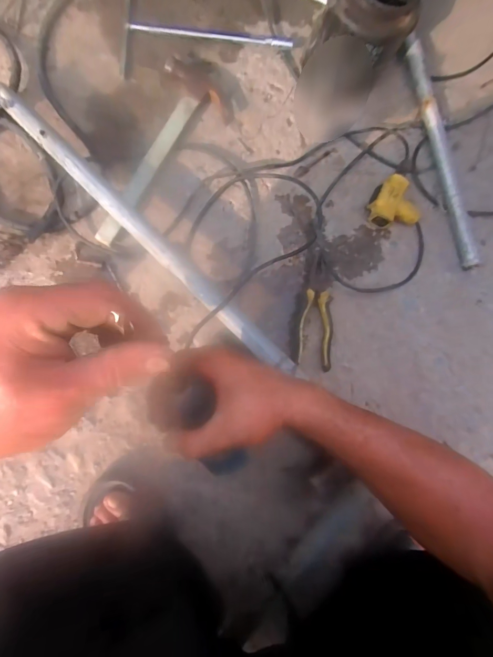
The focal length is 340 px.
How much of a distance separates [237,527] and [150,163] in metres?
0.61

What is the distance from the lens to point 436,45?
67.7cm

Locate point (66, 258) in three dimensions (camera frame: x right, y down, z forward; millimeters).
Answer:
(-290, -112, 546)

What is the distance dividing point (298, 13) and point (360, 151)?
0.921 ft

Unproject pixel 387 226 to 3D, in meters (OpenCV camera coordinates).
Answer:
(0.260, -0.188, 0.626)

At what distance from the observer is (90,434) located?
1.758ft

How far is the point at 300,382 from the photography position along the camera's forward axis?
305mm

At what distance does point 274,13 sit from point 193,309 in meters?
0.57

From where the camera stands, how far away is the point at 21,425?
0.538 ft

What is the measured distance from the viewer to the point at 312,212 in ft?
1.98

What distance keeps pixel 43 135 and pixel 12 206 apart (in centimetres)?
12.4

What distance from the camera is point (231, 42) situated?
1.989 ft

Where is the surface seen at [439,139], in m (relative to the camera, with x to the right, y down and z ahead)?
(0.358, -0.350, 0.628)

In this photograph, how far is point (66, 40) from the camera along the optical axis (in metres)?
0.57

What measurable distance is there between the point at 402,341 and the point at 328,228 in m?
0.24

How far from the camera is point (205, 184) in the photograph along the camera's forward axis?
57.3 centimetres

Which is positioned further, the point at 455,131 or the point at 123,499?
the point at 455,131

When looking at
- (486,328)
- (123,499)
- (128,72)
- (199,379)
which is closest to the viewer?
(199,379)

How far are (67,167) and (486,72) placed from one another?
0.82 metres

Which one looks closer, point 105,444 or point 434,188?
point 105,444

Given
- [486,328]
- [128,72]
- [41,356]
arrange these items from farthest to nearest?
[486,328], [128,72], [41,356]

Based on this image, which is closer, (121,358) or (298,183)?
(121,358)

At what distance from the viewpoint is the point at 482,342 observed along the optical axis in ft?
2.09
